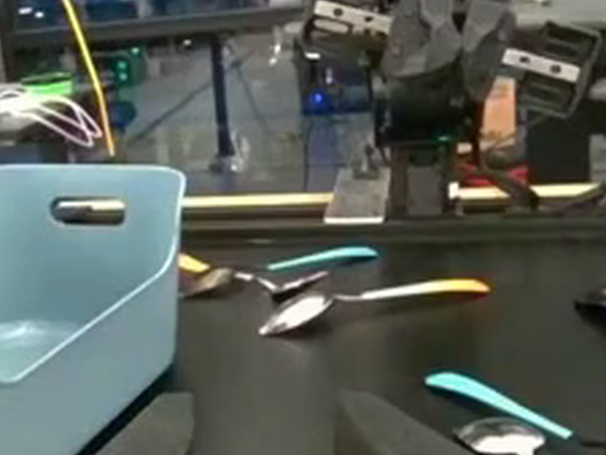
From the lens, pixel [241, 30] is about 377.1 cm away.
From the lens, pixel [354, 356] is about 55.5 cm away.
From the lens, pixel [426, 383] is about 51.8 cm away.
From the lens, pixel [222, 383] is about 52.7 cm away.
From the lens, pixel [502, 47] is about 57.1 cm away.
